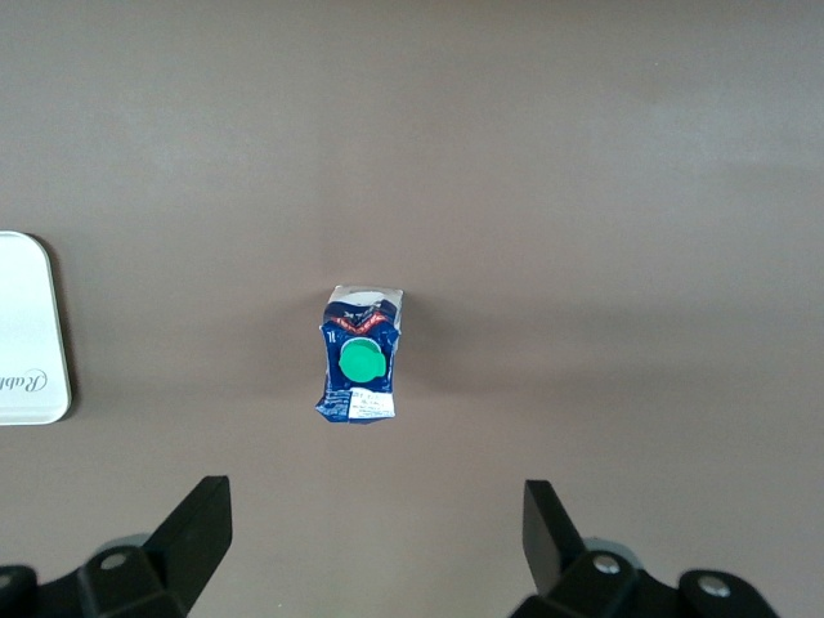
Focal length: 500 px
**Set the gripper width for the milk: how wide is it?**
52 mm.

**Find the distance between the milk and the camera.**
374 mm.

